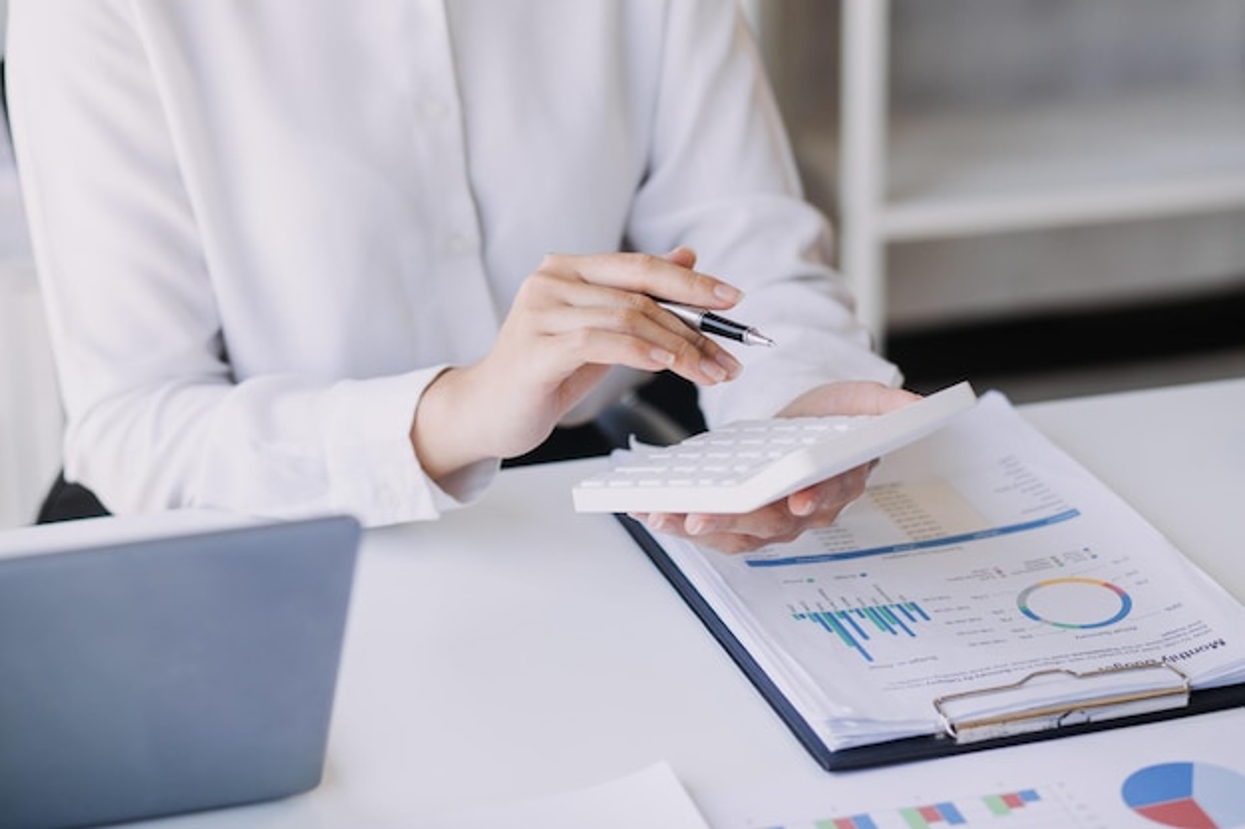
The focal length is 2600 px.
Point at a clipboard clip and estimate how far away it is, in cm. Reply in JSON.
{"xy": [1063, 700], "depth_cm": 105.6}
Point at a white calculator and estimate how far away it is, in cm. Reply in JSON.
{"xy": [760, 458], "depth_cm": 110.0}
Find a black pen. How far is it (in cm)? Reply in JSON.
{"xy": [716, 325], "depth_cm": 118.0}
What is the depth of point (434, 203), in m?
1.475
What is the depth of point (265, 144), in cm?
142.5
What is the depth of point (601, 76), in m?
1.503
